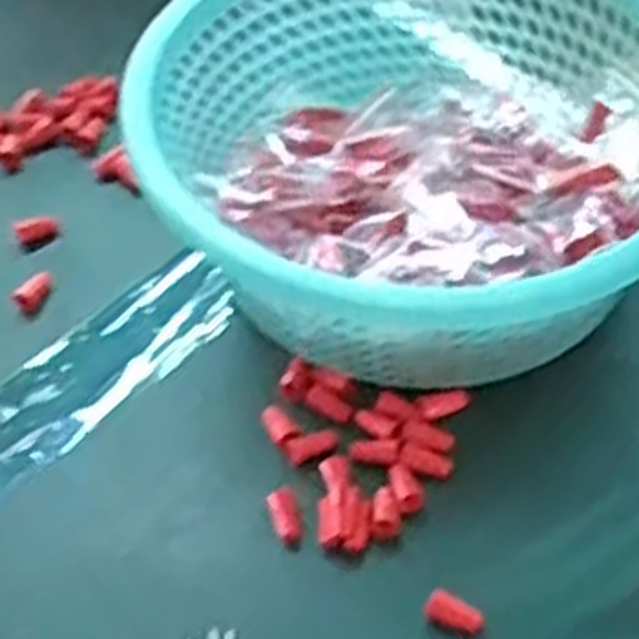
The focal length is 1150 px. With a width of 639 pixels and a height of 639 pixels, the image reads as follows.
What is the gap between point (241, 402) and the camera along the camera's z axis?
1.887ft

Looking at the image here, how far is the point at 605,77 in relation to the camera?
2.030ft

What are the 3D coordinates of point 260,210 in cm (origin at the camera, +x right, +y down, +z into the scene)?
(-2.8, -5.2, 57.0)

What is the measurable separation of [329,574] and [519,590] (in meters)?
0.083

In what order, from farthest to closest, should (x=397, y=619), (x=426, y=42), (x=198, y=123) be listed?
(x=426, y=42) > (x=198, y=123) > (x=397, y=619)

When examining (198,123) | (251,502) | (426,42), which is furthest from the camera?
(426,42)

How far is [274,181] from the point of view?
57.2 cm

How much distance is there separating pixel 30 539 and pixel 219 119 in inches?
9.35

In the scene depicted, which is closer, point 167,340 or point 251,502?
point 251,502

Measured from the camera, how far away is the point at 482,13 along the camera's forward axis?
649 mm

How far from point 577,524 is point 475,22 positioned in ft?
0.967

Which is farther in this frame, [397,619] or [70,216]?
[70,216]

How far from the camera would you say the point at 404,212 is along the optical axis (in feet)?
1.837

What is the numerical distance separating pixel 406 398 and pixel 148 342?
0.145 meters

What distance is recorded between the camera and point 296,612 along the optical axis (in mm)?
480

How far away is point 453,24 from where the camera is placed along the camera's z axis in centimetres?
65.7

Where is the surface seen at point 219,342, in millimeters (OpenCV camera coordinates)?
(-52, 12, 611)

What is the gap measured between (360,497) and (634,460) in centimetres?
13.6

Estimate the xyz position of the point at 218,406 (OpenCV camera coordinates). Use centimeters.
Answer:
(-5.0, 4.3, 57.5)

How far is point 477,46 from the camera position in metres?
0.660

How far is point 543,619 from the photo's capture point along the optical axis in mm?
478

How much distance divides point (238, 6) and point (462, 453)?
0.852ft

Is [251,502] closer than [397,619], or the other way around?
[397,619]
